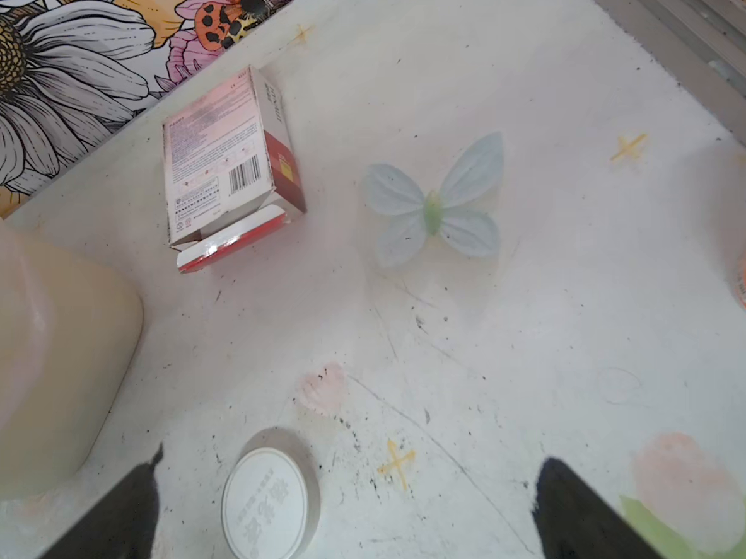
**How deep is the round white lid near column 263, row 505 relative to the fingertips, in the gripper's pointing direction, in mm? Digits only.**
108

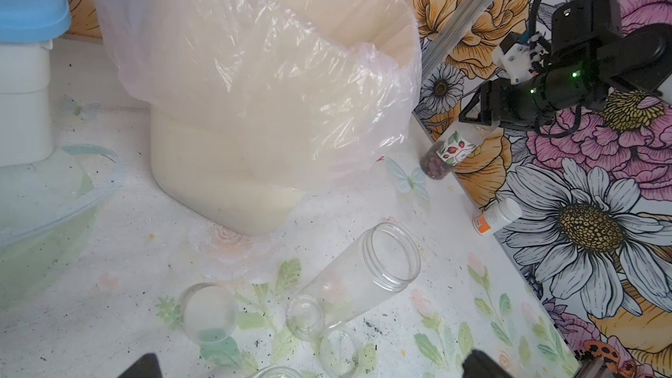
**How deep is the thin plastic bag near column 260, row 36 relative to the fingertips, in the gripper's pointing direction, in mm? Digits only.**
148

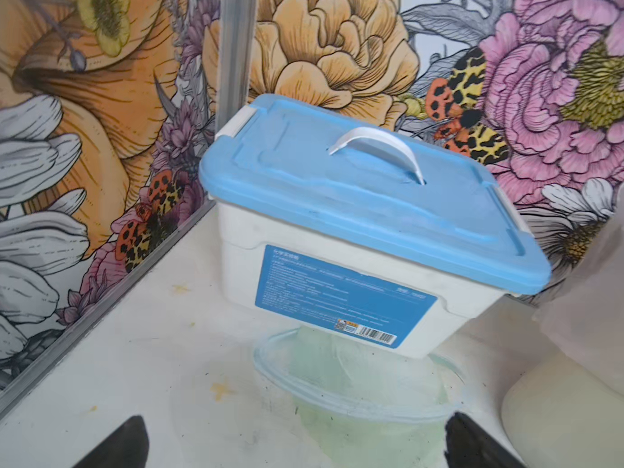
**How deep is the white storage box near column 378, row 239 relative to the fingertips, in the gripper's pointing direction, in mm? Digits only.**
165

